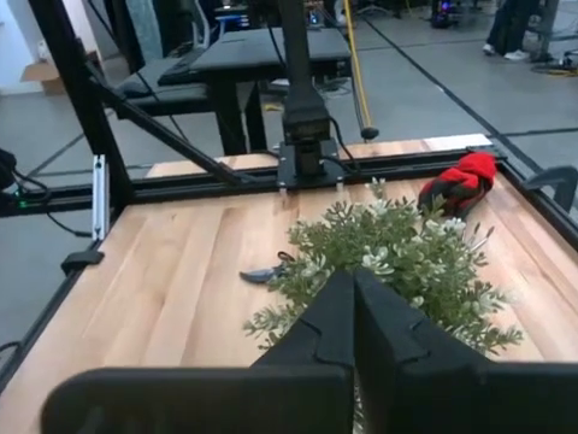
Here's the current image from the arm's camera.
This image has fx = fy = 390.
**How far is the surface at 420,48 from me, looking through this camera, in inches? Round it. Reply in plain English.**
The camera sees the surface at 420,48 at a depth of 208 in.

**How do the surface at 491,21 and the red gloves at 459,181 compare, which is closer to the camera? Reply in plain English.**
Depth-wise, of the surface at 491,21 and the red gloves at 459,181, the nearer is the red gloves at 459,181.

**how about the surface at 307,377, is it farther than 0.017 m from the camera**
yes

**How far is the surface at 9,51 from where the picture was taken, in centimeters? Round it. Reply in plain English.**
The surface at 9,51 lies at roughly 505 cm from the camera.

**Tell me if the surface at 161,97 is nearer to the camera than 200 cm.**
yes

